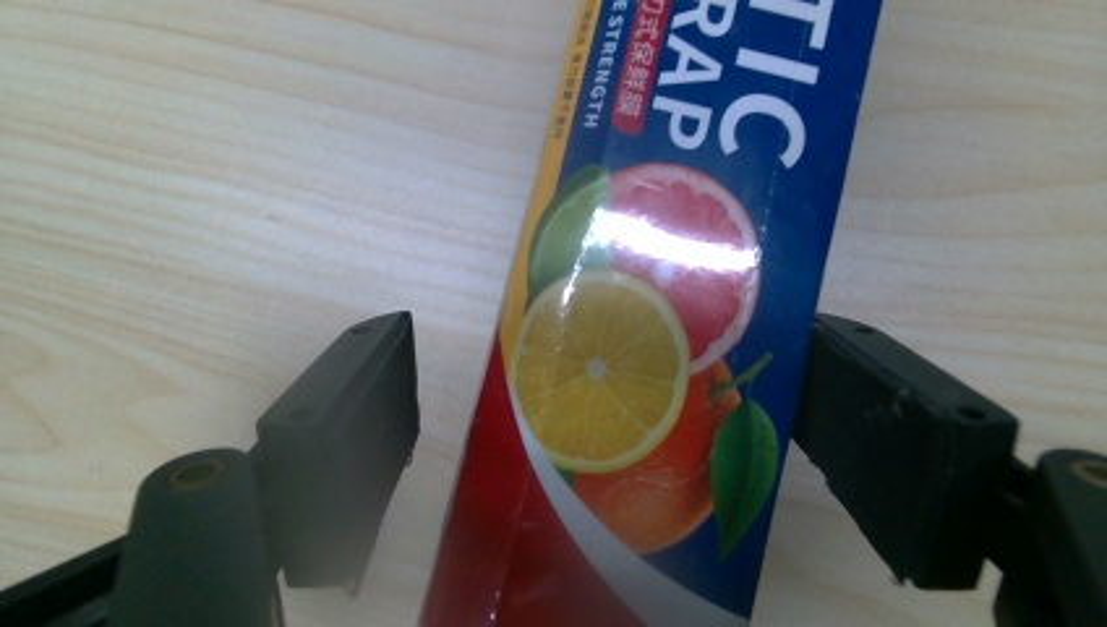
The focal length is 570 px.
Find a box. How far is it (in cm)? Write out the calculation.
Location: (617, 489)
Edge pixels: (511, 282), (805, 346)
Size in the image = √((805 - 511)² + (346 - 282)²) = 301 px
Actual size ≈ 4.7 cm
Distance from the camera = focal length × actual size / size in the image = 570 × 4.7 / 301 = 8.9 cm
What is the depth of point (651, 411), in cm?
8.9
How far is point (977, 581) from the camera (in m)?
0.069
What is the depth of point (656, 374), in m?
0.090
